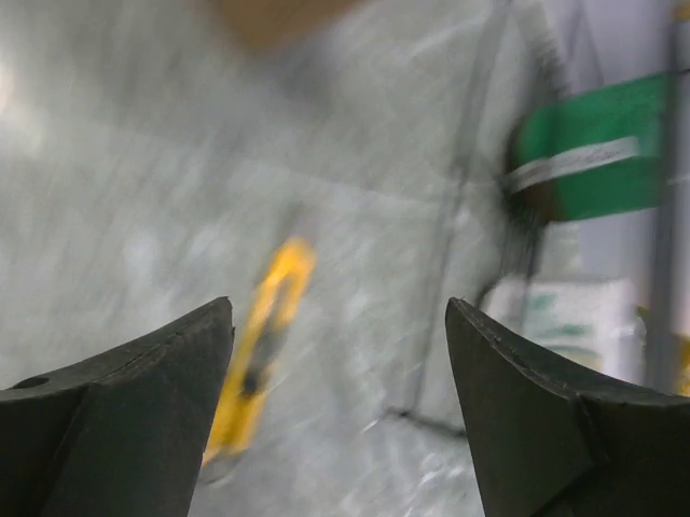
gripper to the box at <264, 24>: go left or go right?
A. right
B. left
B
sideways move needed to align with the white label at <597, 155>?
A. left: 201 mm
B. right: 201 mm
B
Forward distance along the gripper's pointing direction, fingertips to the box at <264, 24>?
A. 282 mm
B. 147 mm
B
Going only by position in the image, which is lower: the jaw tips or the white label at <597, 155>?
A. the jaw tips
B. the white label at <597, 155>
A
